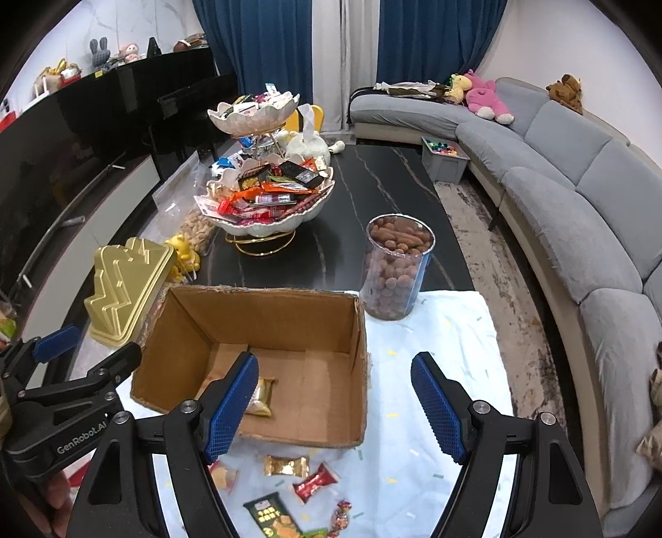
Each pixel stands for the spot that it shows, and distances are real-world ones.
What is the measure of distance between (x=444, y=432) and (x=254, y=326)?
0.29 meters

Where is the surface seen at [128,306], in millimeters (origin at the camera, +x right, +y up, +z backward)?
(-313, -33, -291)

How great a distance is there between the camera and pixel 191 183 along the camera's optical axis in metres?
0.50

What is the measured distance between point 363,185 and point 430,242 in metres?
0.41

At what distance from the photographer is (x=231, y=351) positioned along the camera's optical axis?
0.36 meters

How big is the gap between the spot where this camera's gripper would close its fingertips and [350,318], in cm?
16.1

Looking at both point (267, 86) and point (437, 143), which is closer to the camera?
point (267, 86)

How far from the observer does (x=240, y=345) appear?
1.206ft

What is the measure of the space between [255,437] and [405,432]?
0.720 ft

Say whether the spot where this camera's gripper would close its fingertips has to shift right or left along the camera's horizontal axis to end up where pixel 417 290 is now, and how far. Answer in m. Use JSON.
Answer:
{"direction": "right", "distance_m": 0.123}

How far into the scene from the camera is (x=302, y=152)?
617 millimetres

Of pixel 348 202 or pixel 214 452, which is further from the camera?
pixel 348 202

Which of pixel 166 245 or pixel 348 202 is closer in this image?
pixel 166 245

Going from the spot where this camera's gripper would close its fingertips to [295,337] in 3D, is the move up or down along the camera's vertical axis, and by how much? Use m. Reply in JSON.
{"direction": "down", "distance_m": 0.034}

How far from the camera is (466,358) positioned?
0.36m

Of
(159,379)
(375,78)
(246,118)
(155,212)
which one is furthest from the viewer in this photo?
(375,78)

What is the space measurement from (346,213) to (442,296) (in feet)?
1.00

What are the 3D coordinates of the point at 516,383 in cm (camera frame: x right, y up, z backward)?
(64.5, -34.9, -68.8)

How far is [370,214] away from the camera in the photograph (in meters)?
0.60

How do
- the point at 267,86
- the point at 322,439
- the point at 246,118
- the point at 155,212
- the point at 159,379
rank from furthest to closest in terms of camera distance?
the point at 155,212
the point at 267,86
the point at 246,118
the point at 322,439
the point at 159,379

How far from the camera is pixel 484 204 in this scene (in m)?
1.35

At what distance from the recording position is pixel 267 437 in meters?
0.17

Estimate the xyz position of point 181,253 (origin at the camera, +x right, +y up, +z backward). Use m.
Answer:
(-0.308, 0.063, -0.442)

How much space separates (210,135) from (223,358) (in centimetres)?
188.1

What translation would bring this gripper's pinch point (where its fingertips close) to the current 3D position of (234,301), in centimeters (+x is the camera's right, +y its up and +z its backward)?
(-11.7, 1.7, -14.9)

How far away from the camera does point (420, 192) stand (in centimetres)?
66.8

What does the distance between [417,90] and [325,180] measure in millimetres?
1731
